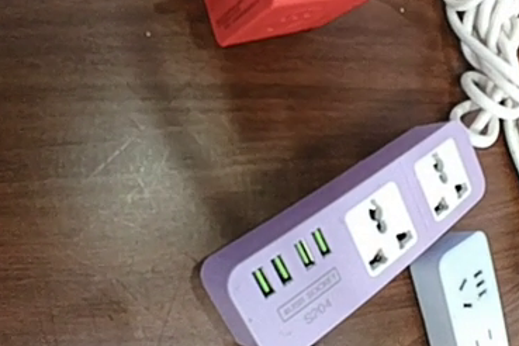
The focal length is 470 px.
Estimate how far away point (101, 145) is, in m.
0.18
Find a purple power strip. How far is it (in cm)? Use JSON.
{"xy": [290, 280], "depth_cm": 18.6}
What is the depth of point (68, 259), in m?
0.17
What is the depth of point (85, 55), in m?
0.18
